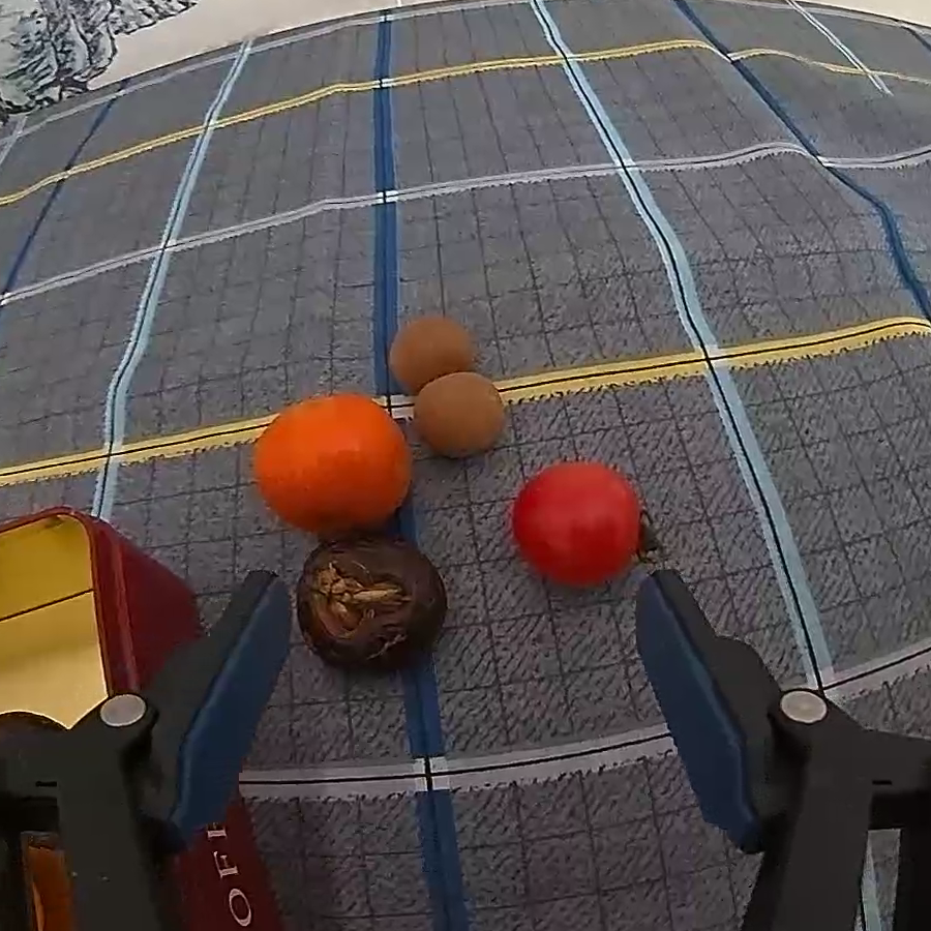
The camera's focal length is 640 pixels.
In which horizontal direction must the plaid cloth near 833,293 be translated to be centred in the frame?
left
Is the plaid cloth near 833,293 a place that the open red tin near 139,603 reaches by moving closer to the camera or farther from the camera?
farther
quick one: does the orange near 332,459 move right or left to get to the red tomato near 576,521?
right
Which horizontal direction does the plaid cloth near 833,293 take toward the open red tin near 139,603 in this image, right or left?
left
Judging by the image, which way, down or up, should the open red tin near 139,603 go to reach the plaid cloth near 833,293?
up
